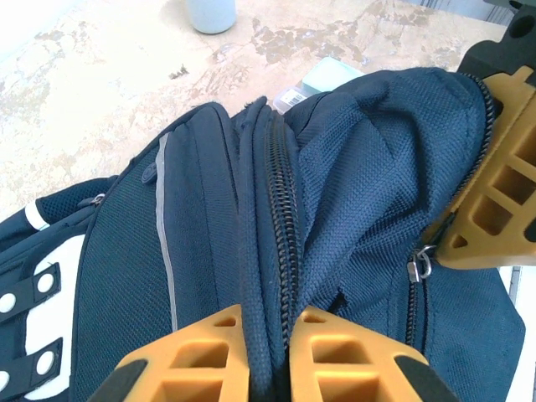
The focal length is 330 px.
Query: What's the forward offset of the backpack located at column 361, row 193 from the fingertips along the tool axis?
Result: 23 mm
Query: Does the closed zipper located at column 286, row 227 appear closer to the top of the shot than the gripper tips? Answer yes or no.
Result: Yes
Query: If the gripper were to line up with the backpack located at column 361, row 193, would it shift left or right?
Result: Right
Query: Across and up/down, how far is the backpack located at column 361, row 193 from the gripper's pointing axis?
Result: Right by 27 mm / up by 30 mm
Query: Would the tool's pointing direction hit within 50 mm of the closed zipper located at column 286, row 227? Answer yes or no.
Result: Yes
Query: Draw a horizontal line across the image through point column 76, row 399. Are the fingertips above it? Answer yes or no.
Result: Yes
